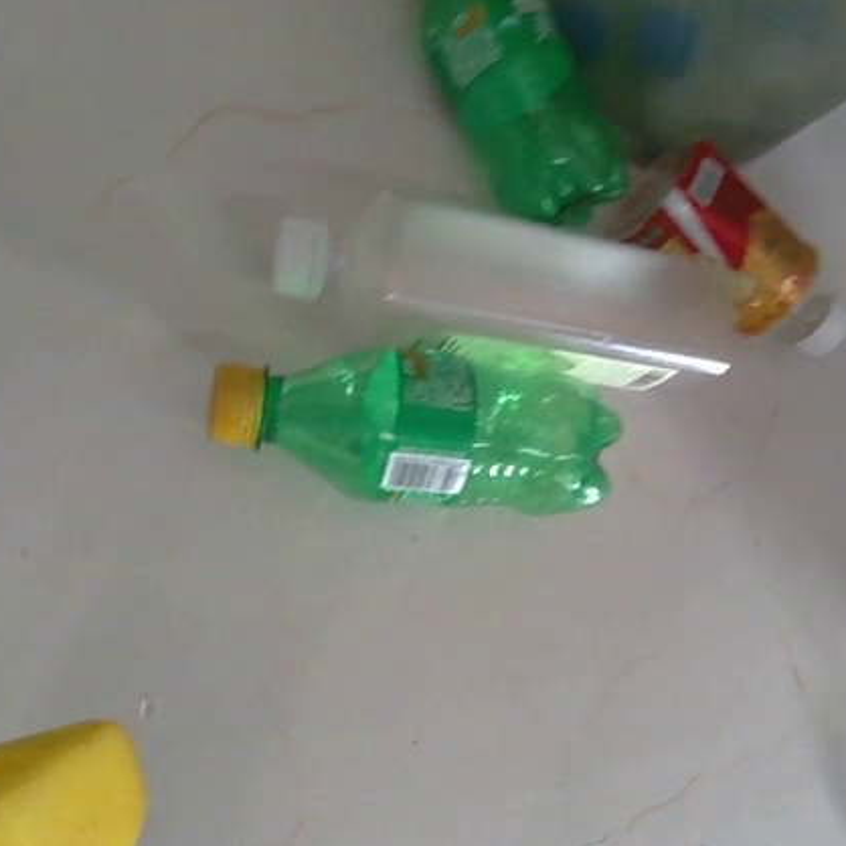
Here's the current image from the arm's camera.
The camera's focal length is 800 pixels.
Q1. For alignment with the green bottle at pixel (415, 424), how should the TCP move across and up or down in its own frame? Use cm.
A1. 4.2 centimetres left and 4.0 centimetres down.

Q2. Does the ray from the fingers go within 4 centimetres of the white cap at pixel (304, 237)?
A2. No.

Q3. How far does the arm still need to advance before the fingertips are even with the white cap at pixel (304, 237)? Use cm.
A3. 24.3 centimetres.

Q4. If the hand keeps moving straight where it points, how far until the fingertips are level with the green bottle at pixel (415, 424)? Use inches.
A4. 7.8 inches.

